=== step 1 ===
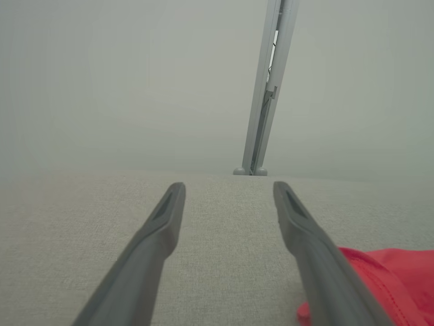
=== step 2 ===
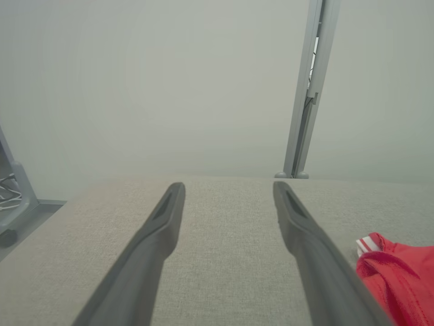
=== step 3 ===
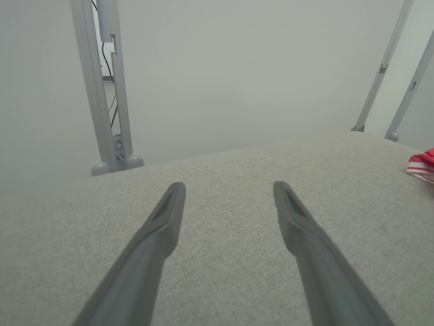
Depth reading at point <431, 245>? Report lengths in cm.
approximately 18.8 centimetres
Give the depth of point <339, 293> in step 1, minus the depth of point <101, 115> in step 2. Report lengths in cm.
-70.7 centimetres
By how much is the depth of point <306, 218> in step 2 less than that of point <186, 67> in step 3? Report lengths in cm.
45.8 centimetres
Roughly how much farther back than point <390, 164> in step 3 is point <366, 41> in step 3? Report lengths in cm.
approximately 39.7 centimetres
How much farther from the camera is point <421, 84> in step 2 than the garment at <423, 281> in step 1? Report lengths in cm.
41.7 centimetres
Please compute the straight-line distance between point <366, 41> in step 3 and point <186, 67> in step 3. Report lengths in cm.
approximately 66.3 centimetres
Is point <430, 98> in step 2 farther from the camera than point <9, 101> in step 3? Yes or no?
yes
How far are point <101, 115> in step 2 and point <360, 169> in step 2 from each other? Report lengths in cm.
approximately 90.1 centimetres
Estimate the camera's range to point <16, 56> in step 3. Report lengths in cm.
approximately 38.8 centimetres
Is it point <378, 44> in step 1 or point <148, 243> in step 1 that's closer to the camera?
point <148, 243> in step 1
